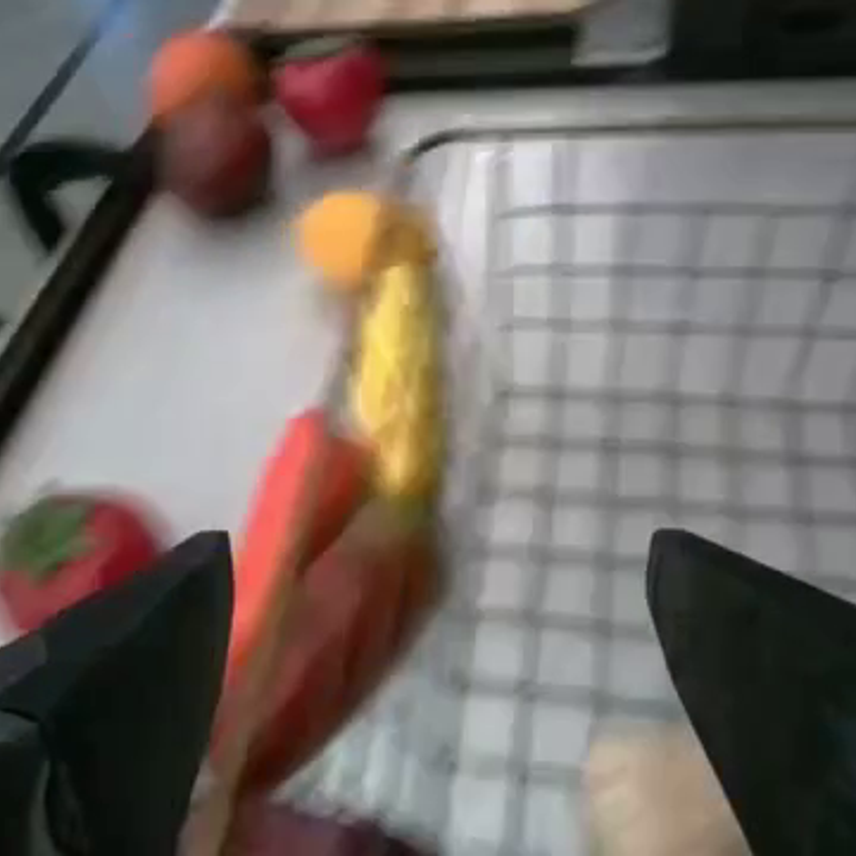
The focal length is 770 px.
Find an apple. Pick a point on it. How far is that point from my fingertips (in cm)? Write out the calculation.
Where the fingertips would meet: pixel (440, 570), depth: about 11.0 cm
Apple: pixel (326, 79), depth: about 46.7 cm
Forward = object depth - fingertip depth = 46.7 - 11.0 = 35.7 cm
Right of the fingertips: about -3.6 cm
Down from the fingertips: about -23.6 cm
Total distance = sqrt(forward^2 + right^2 + down^2) = sqrt(35.7^2 + (-3.6)^2 + (-23.6)^2) = 42.9 cm
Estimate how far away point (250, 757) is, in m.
0.264
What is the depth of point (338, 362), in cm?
40.0
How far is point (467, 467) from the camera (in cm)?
34.8
